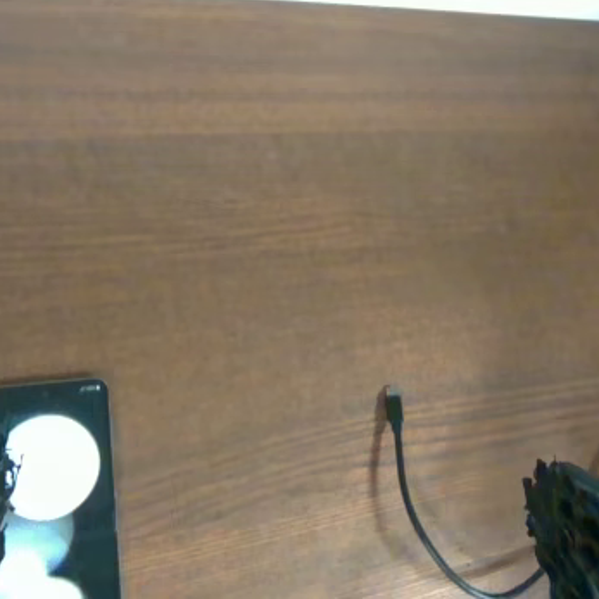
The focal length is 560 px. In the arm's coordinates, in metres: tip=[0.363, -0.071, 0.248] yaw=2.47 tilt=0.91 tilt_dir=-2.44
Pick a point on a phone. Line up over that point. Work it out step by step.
Phone: at (63, 537)
Going straight down, the gripper lands at: (169, 527)
Offset right in the picture ~ -0.057 m
Offset up in the picture ~ -0.006 m
Picture right, in the arm's axes = (cos(yaw), sin(yaw)) = (cos(2.47), sin(2.47)) = (-0.783, 0.622)
Picture up, in the arm's axes = (-sin(yaw), cos(yaw)) = (-0.622, -0.783)
Move = offset right * picture right + offset up * picture up = -0.057 * (-0.783, 0.622) + (-0.006) * (-0.622, -0.783) = (0.048, -0.031) m
Goal = tip + move = (0.363, -0.071) + (0.048, -0.031) = (0.411, -0.102) m
Length of the move = sqrt(0.048**2 + (-0.031)**2) = 0.057 m
Already lined up (within 0.02 m)? 0.057 >= 0.02, so no
